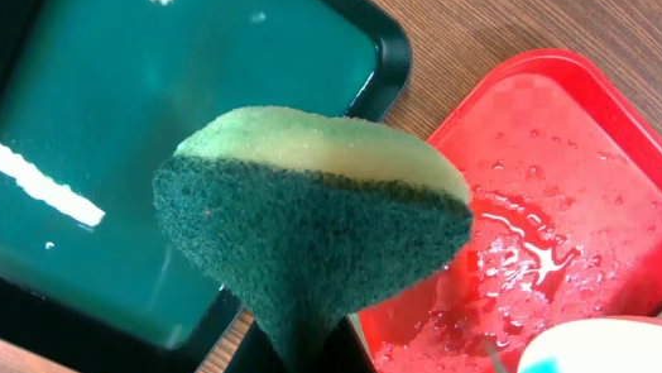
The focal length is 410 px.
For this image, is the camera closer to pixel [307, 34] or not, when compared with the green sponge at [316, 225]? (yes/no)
no
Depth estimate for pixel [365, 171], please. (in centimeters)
7.2 cm
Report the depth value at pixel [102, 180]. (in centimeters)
24.1 cm
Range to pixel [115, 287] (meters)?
0.265 m
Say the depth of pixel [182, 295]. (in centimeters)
27.3 cm
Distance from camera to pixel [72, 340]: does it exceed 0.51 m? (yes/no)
no
